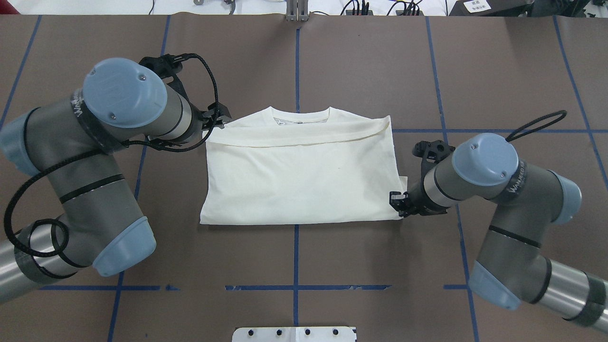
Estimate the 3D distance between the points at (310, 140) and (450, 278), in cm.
47.1
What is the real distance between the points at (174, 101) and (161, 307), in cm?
51.7
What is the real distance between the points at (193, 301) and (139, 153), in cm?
40.3
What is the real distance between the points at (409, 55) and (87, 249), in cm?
92.9
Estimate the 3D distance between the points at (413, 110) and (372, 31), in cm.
29.5
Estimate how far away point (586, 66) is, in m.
0.981
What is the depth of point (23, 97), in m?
0.926
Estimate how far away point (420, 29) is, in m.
1.025
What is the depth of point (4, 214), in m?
0.801
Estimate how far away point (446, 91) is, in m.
0.943
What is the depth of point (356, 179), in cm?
82.5
